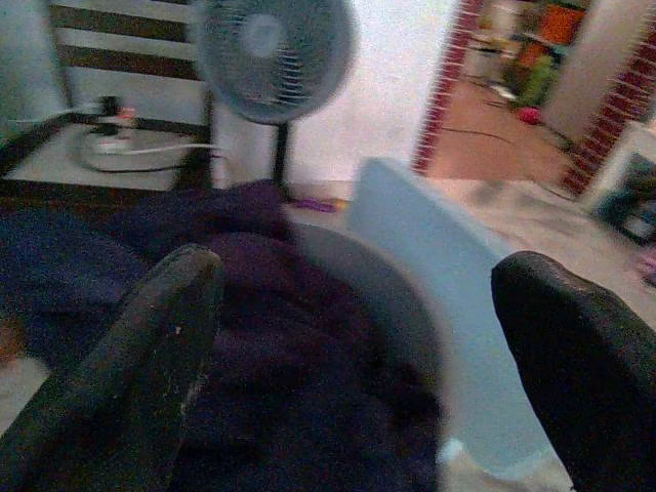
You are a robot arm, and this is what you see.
Quick sanity check: the spot at pixel (603, 320) more than 3 cm out from the camera? Write 1 for yes and 0 for no.
1
Can you tell how far the spot at pixel (550, 397) is from the camera (cm)?
Its depth is about 7.9 cm.
Do you think the spot at pixel (190, 378) or the spot at pixel (264, 236) is closer to the camera?
That would be the spot at pixel (190, 378).
Tell me the distance from the camera to the spot at pixel (282, 232). [cm]
That's 47.0 cm.
